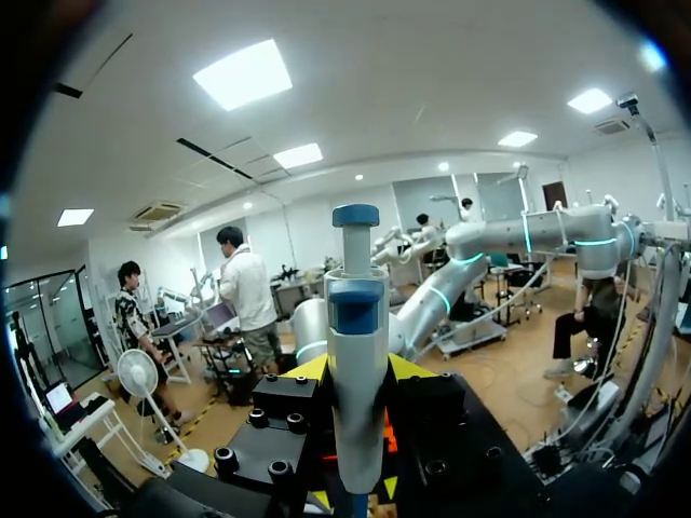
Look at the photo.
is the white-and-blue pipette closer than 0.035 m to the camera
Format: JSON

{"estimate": false}

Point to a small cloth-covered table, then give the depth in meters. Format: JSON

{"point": null, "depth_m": null}

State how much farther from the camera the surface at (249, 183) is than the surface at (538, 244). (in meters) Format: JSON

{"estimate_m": 2.91}

